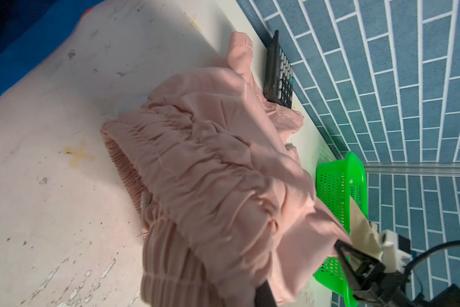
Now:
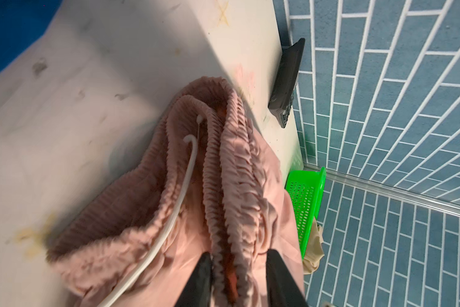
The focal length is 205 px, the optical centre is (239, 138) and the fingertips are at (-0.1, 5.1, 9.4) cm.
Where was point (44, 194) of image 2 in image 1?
[78, 127]
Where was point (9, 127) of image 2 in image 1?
[57, 84]
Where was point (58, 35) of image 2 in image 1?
[80, 37]
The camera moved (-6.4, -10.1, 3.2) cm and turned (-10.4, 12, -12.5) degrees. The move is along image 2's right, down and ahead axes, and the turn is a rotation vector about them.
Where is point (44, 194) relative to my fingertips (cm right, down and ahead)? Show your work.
Match in image 1: (78, 127)
Lens distortion: small
Corrected for the turn = (78, 127) rotated by (10.4, -12, 12.5) degrees = (-4, 31)
Disparity in y = 31 - 194 = -163 px
Pixels from centre = 31 - 138 = -107 px
Depth = (focal length * move down - pixels from centre * move ahead) / disparity = (205 * (-10.1) - (-107) * 3.2) / (-163) = (-2070.5 - (-342.4)) / (-163) = -1728.1 / (-163) = 10.6 cm
Right of the camera ~ -10.1 cm
Down from the camera ~ 2.6 cm
From the fingertips = (right, down, depth) - fingertips = (-10.1, 2.6, 10.6) - (-0.1, 5.1, 9.4) = (-10.0, -2.5, 1.2) cm
If I closed now, would that point be between the fingertips? no
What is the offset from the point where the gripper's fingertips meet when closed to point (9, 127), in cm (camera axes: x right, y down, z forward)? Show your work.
Match in image 1: (57, 84)
Lens distortion: small
Corrected for the turn = (57, 84) rotated by (10.4, -12, 12.5) degrees = (-37, -40)
Disparity in y = -40 - 127 = -167 px
Pixels from centre = -40 - 138 = -178 px
Depth = (focal length * move down - pixels from centre * move ahead) / disparity = (205 * (-10.1) - (-178) * 3.2) / (-167) = (-2070.5 - (-569.6)) / (-167) = -1500.9 / (-167) = 9.0 cm
Right of the camera = (x - centre x) * depth / focal length = (9 - 239) * 9.0 / 205 = -10.1 cm
Down from the camera = (y - centre y) * depth / focal length = (127 - 138) * 9.0 / 205 = -0.5 cm
From the fingertips = (right, down, depth) - fingertips = (-10.1, -0.5, 9.0) - (-0.1, 5.1, 9.4) = (-10.0, -5.6, -0.4) cm
If I closed now, would that point be between the fingertips? no
